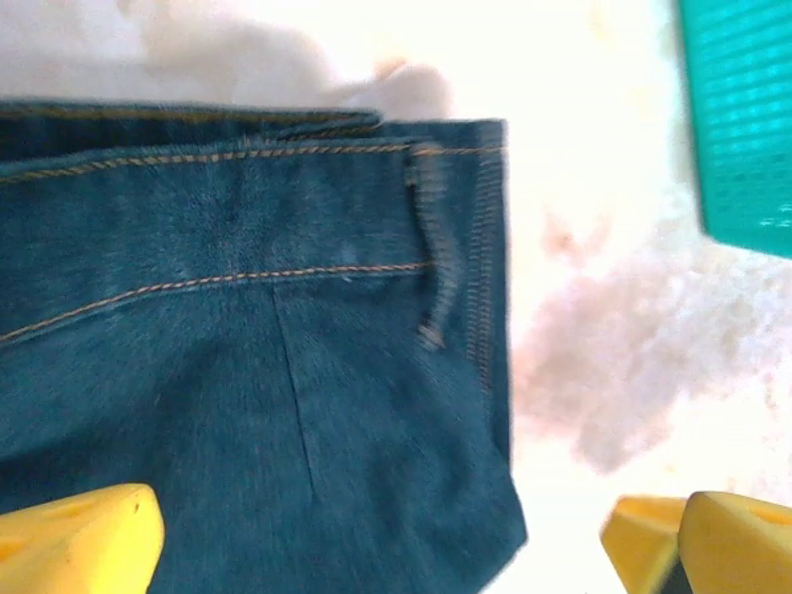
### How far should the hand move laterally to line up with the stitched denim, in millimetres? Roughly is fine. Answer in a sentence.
Measured left/right from the fingertips, the stitched denim sits 54 mm left.

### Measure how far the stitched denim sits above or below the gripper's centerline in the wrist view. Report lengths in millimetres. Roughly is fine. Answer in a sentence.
In end-effector coordinates, the vertical delta from the gripper's pointing axis to the stitched denim is 4 mm up.

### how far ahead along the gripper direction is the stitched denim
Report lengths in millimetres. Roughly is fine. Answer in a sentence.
The remaining forward travel before the fingers are even with the stitched denim is 85 mm.

